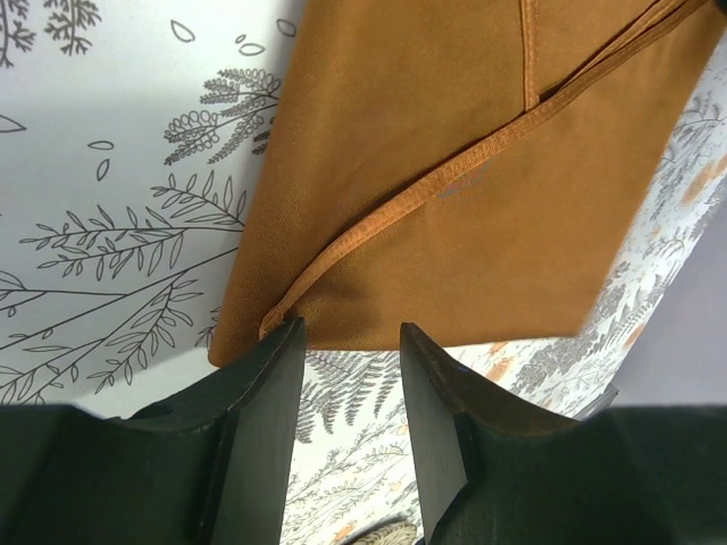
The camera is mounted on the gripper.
I'd like to know how much farther pixel [554, 236] is than pixel [411, 376] from where the camera is.
Answer: 11.1 cm
Is pixel [429, 475] in front of pixel [602, 386], as seen from the camera? True or false?
Answer: true
What is the depth value of pixel [437, 127]?
Answer: 14.7 cm
Estimate the distance from the camera to pixel [273, 78].
Answer: 11.1 cm
What's the depth of pixel [168, 256] in this frame?
Answer: 11.9 cm
